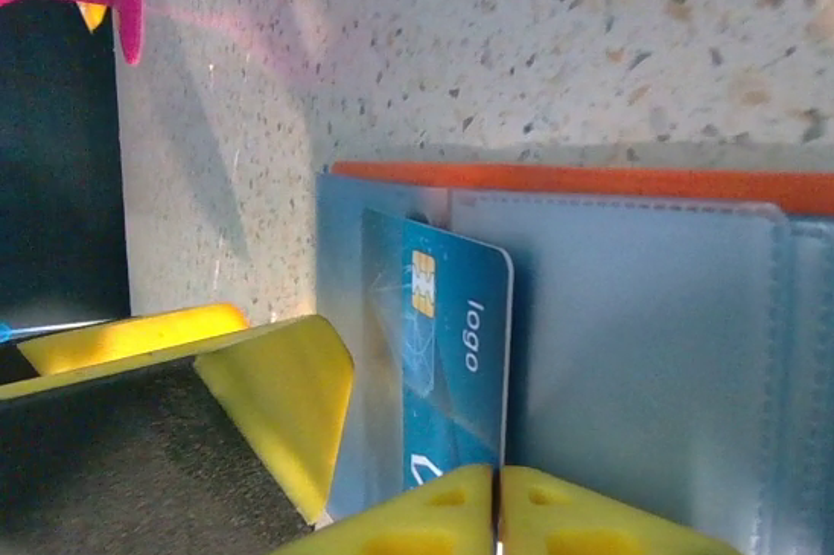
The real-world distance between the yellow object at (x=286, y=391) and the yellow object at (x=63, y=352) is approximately 12.0 centimeters.
